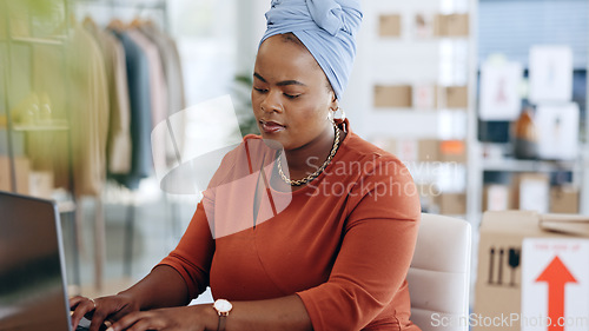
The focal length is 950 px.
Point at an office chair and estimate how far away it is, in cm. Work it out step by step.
Pixel: (441, 275)
Opposite edges: (438, 330), (443, 216)
Apparent span = √((443 − 438)² + (330 − 216)²) = 114 px
Real span ≈ 27.7 cm
Distance = focal length × real span ÷ apparent span = 950 × 27.7 ÷ 114 = 230.8 cm
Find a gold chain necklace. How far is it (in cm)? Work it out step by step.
Pixel: (315, 173)
Opposite edges: (286, 183), (338, 145)
Apparent span = √((338 − 286)² + (183 − 145)²) = 64 px
Real span ≈ 15.7 cm
Distance = focal length × real span ÷ apparent span = 950 × 15.7 ÷ 64 = 233.0 cm
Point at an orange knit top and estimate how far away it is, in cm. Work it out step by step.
Pixel: (309, 236)
Opposite edges: (186, 231), (412, 243)
Apparent span = √((412 − 186)² + (243 − 231)²) = 226 px
Real span ≈ 53.3 cm
Distance = focal length × real span ÷ apparent span = 950 × 53.3 ÷ 226 = 224.0 cm
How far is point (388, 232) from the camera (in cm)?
215.8
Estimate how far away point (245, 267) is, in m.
2.264
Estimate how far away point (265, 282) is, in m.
2.247
